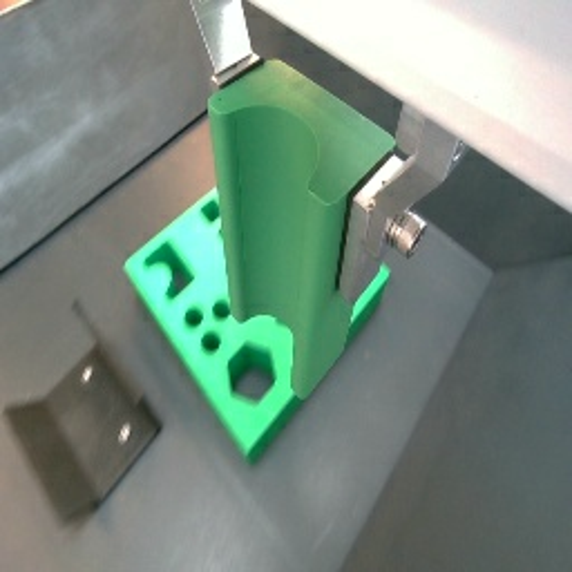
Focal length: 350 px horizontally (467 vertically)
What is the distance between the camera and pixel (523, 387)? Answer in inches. Around 13.1 inches.
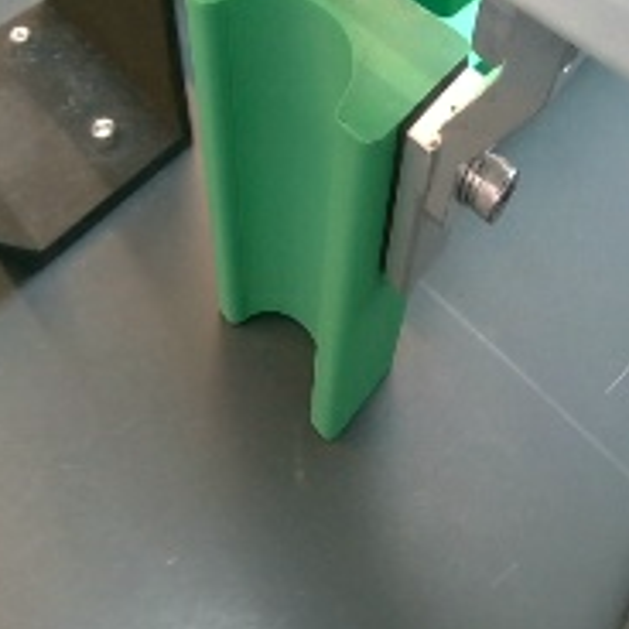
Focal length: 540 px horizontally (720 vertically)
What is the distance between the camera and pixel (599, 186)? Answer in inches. Around 9.3 inches.
